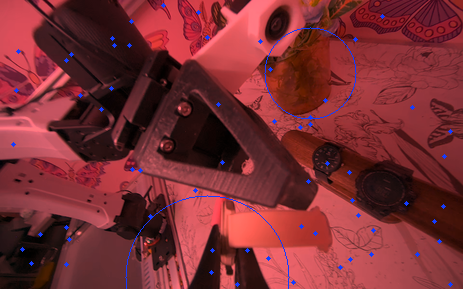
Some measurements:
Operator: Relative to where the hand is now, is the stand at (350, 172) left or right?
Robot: Right.
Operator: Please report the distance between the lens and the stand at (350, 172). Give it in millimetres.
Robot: 232 millimeters.
